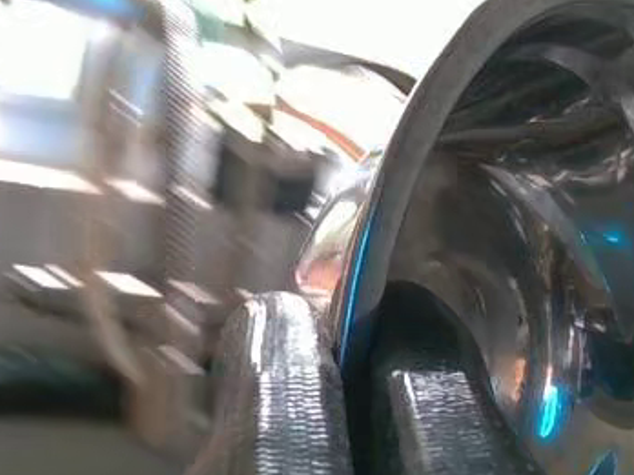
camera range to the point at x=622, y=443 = 6.7 inches.
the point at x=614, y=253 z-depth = 6.7 inches.
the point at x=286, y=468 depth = 2.4 inches.
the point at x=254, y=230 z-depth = 18.3 inches.
